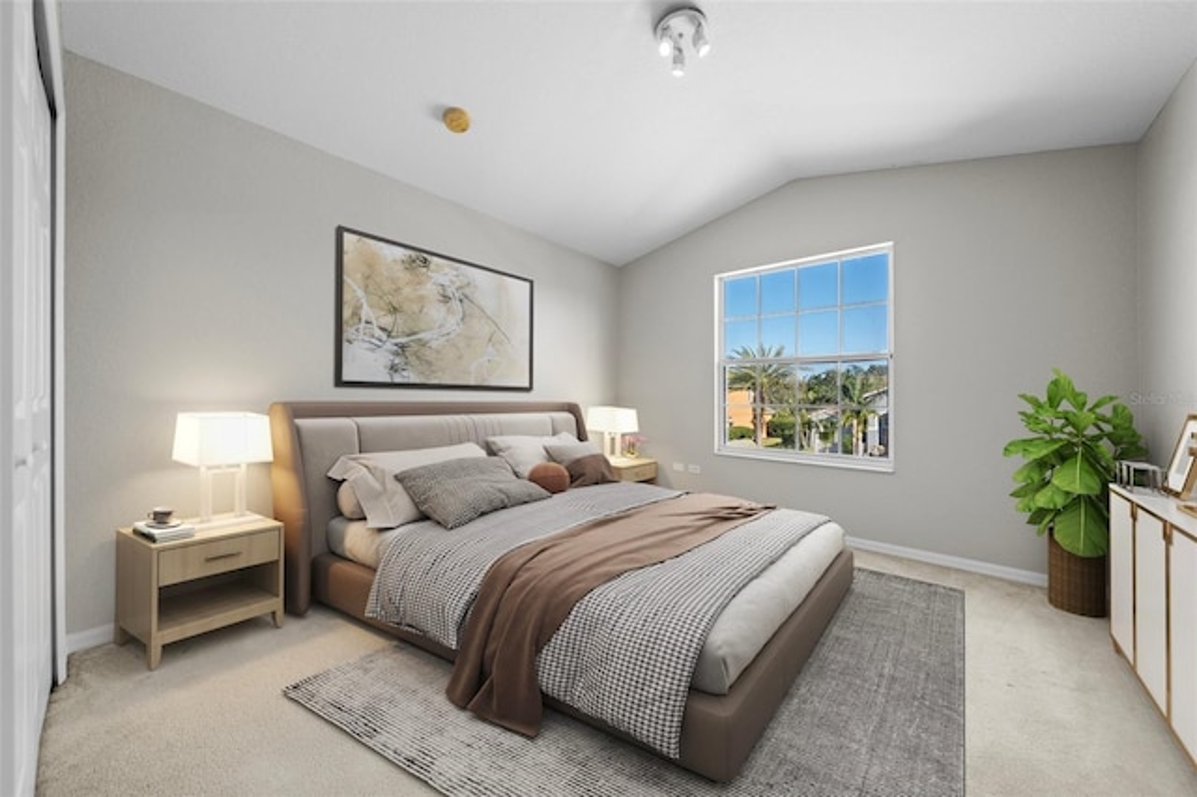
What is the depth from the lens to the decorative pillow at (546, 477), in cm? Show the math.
Edge pixels: (527, 477), (570, 477)
Real size across the view: about 28.4 cm
Apparent size = 570 - 527 = 43 px
Focal length: about 530 px
Distance = focal length * real size / apparent size = 530 * 28.4 / 43 = 350.0 cm
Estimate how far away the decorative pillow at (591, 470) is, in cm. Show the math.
Edge pixels: (569, 476), (612, 466)
Real size across the view: about 31.6 cm
Apparent size = sqrt((612 - 569)^2 + (476 - 466)^2) = 44 px
Distance = focal length * real size / apparent size = 530 * 31.6 / 44 = 380.6 cm
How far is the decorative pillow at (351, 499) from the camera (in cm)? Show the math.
Edge pixels: (341, 482), (358, 520)
Real size across the view: about 22.3 cm
Apparent size = sqrt((358 - 341)^2 + (520 - 482)^2) = 42 px
Distance = focal length * real size / apparent size = 530 * 22.3 / 42 = 281.4 cm
